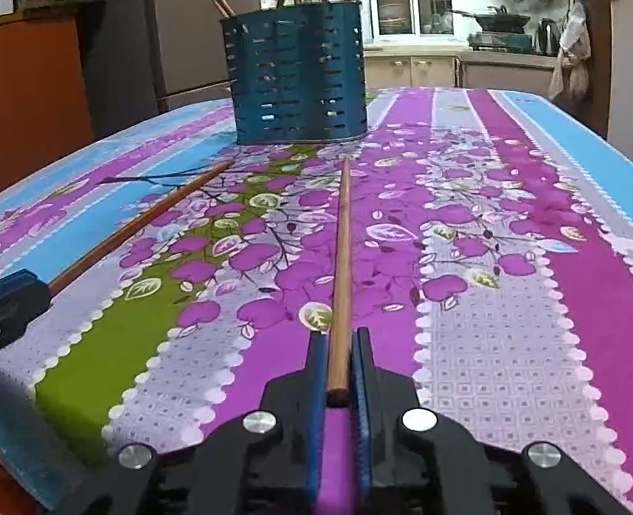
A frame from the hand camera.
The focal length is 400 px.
Prompt: How far into the scene is the spot at pixel (x=469, y=198), counting from the camera?
[A] 1.139 metres [B] 0.107 metres [C] 0.518 metres [D] 0.236 metres
Response: D

Prompt: quick check: the spot at pixel (x=146, y=409) or the spot at pixel (x=531, y=269) closer to cam?
[A] the spot at pixel (x=531, y=269) [B] the spot at pixel (x=146, y=409)
Response: B

Prompt: What distance is the spot at pixel (x=82, y=301) from the camera at?
[A] 0.180 metres [B] 0.258 metres [C] 0.529 metres [D] 0.369 metres
Response: A

Prompt: What distance is the spot at pixel (x=55, y=164) from the camera at?
[A] 0.532 metres [B] 1.690 metres [C] 0.948 metres
Response: A

